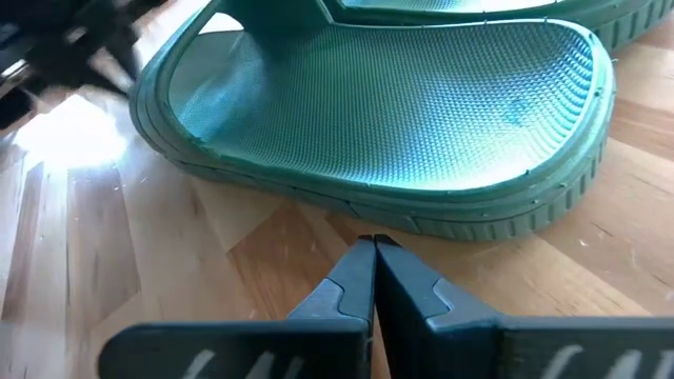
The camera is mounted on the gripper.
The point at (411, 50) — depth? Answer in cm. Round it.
It's about 15 centimeters away.
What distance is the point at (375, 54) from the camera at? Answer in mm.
I'd say 159 millimeters.
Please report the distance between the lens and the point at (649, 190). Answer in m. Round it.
About 0.10 meters.
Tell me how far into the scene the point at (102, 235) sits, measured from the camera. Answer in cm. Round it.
Maybe 19 centimeters.
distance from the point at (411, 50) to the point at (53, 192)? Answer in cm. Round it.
~27 centimeters
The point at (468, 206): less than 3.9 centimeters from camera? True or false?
False
